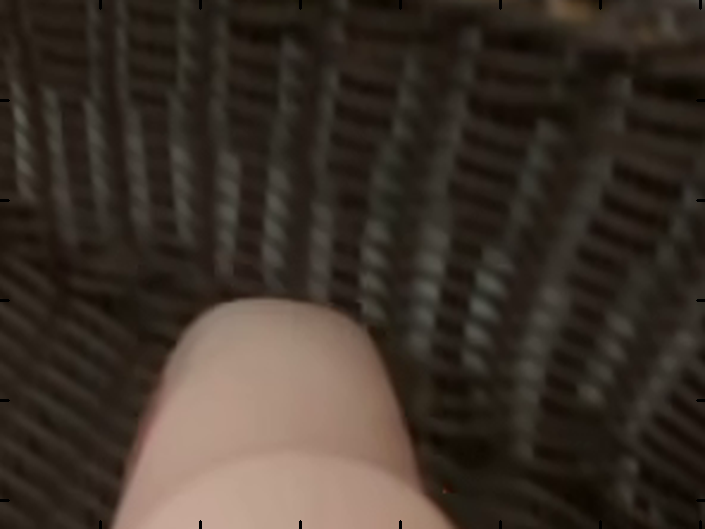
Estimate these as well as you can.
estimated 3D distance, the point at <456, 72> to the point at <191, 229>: 7 centimetres
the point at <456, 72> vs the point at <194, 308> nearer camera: the point at <456, 72>
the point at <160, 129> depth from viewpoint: 26 centimetres
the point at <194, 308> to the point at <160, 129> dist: 4 centimetres
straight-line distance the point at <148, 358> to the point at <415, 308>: 6 centimetres
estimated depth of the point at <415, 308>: 26 centimetres
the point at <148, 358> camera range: 28 centimetres
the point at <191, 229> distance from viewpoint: 27 centimetres
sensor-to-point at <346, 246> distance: 25 centimetres
